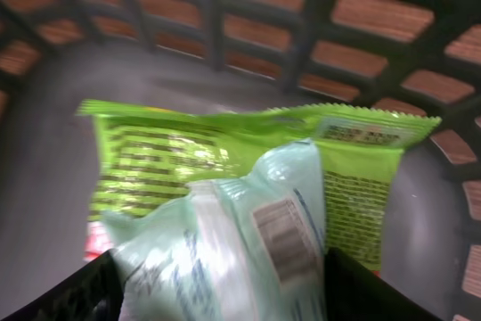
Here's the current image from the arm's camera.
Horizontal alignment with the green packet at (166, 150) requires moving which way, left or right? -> left
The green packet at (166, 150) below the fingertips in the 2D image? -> no
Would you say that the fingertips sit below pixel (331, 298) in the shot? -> no
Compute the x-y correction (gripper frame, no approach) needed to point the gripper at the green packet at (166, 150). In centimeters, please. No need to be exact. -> left: 2 centimeters; up: 3 centimeters
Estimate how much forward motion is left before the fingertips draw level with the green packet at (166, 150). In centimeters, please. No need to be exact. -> 3 centimeters
